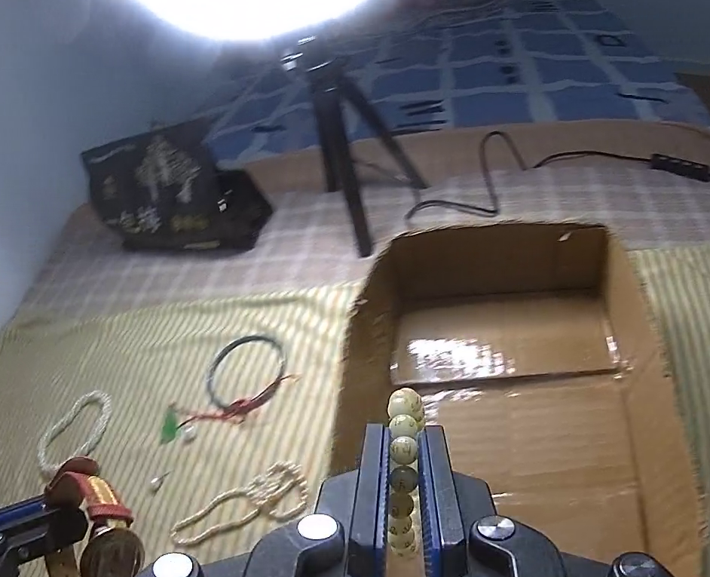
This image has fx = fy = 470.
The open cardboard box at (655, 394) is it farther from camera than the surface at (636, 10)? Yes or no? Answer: No
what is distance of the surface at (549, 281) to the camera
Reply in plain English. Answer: It's 0.326m away.
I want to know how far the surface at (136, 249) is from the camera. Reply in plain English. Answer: Depth: 0.564m.
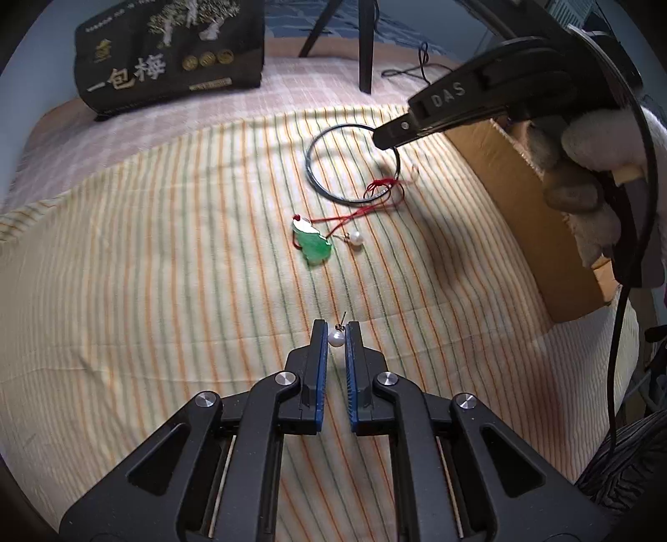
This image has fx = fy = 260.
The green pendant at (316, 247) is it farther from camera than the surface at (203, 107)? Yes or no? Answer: No
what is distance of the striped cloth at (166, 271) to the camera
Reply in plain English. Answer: It's 0.134m away.
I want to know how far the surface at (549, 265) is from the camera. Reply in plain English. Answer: Depth: 0.163m.
